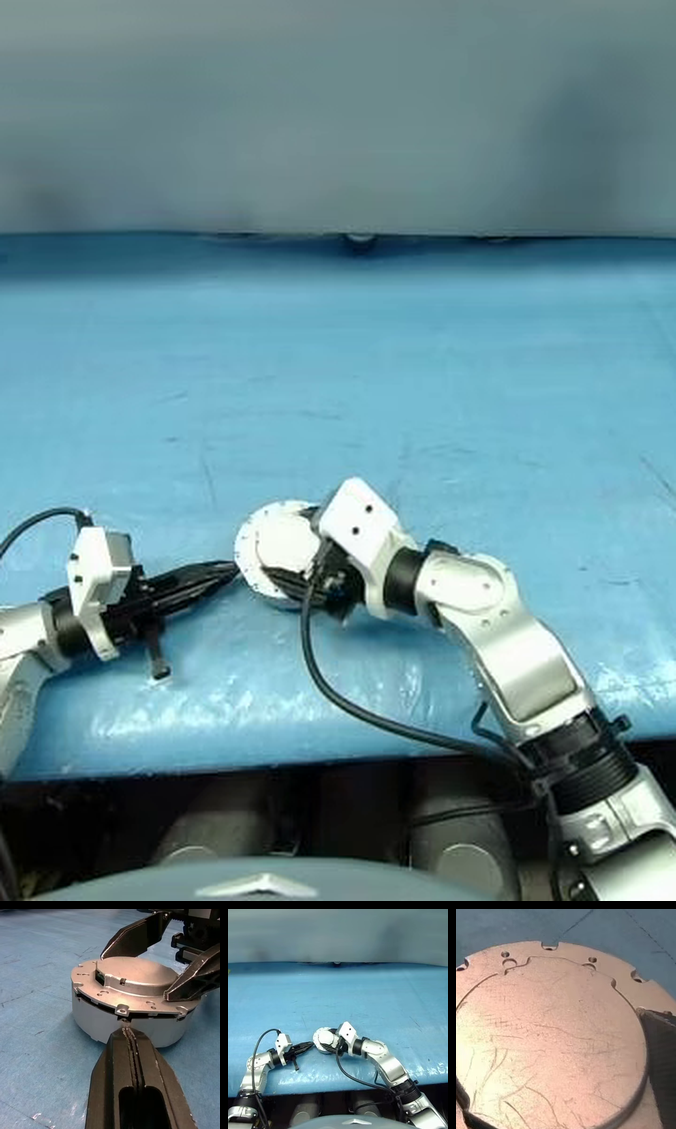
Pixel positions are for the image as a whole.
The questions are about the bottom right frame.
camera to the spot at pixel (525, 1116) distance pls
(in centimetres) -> 8.4 centimetres
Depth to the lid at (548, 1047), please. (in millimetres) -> 96 millimetres
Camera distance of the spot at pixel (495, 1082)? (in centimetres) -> 8.8 centimetres
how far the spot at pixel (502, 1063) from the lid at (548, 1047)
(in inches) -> 0.5 inches
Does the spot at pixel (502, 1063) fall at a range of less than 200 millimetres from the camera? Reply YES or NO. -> YES
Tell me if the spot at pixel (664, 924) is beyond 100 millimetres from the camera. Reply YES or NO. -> YES
